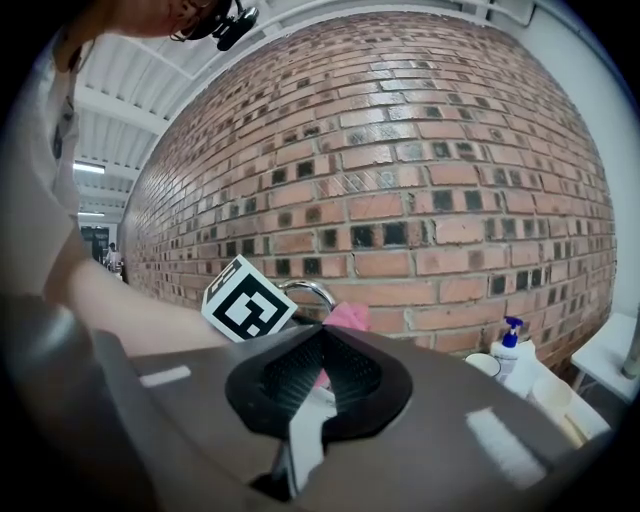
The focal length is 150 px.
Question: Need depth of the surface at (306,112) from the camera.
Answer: About 0.345 m.

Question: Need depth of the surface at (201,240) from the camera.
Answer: About 0.499 m.

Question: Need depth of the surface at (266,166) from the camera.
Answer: About 0.388 m.

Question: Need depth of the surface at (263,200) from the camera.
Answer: About 0.391 m.

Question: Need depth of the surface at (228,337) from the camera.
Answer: About 0.116 m.

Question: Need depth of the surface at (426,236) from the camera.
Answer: About 0.265 m.

